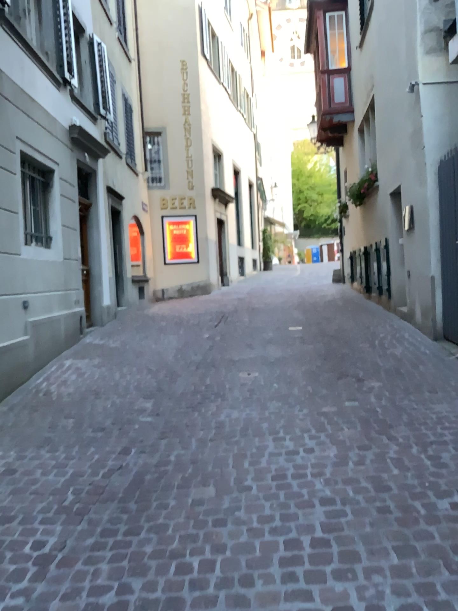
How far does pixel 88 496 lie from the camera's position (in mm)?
2766

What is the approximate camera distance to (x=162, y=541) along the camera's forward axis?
2.28 m

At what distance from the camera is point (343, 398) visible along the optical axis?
408cm

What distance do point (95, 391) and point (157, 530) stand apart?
8.46ft

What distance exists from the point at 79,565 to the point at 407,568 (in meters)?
1.34

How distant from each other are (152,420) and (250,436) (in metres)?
0.90

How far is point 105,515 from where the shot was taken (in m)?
2.56

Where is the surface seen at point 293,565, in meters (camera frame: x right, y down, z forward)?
(0.26, 1.05, 2.01)

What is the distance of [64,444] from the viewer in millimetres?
3516

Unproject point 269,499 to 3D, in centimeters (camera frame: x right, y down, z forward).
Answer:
(21, 100, 256)

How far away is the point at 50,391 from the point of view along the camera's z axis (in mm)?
4809

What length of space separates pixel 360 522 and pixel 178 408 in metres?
2.20

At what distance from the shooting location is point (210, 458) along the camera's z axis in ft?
10.4

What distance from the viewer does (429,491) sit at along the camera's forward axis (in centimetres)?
248

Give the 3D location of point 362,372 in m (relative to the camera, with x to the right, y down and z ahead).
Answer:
(1.27, 0.69, 4.82)

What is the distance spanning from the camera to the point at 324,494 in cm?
255
